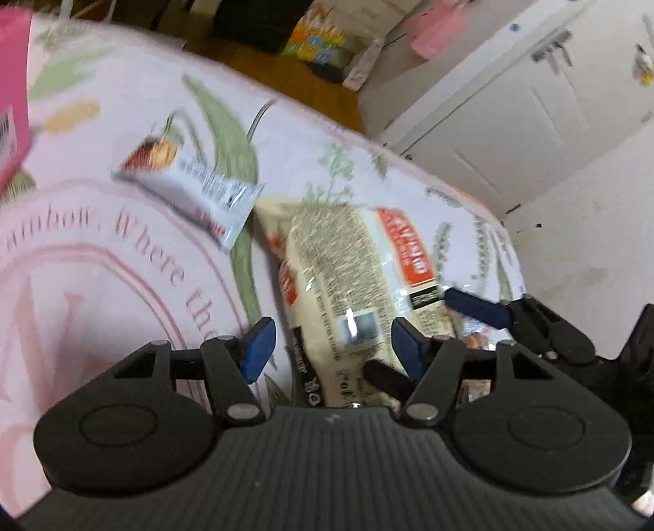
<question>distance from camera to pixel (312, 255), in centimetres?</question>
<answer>18.2 cm</answer>
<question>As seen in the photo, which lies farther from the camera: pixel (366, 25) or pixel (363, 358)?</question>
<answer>pixel (366, 25)</answer>
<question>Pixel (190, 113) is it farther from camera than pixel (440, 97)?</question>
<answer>nope</answer>
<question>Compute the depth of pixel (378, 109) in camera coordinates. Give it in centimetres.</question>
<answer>129.8 cm</answer>
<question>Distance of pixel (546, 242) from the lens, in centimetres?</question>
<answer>142.0 cm</answer>
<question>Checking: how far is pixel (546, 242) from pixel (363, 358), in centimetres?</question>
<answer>173.5 cm</answer>
